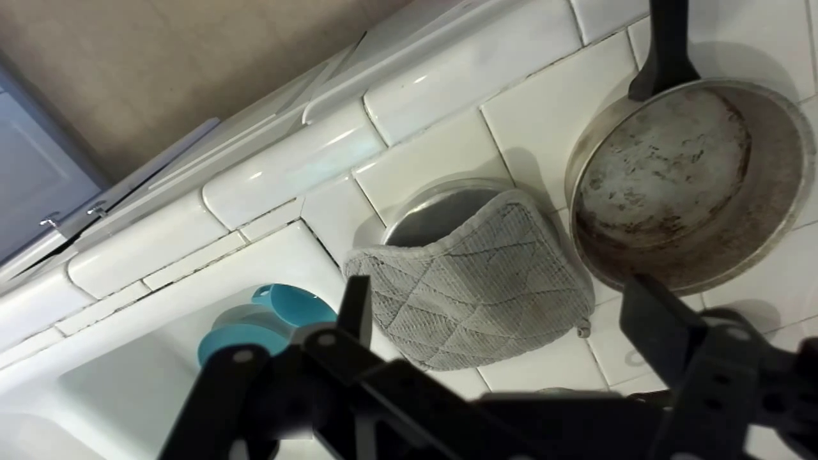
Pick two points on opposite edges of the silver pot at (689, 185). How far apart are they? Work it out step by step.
Physical span ≈ 15.5 cm
Edges: (596, 116), (795, 218)
Apparent span = √((795 − 596)² + (218 − 116)²) = 224 px
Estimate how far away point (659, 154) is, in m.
0.36
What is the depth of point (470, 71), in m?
0.33
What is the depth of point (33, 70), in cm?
121.9
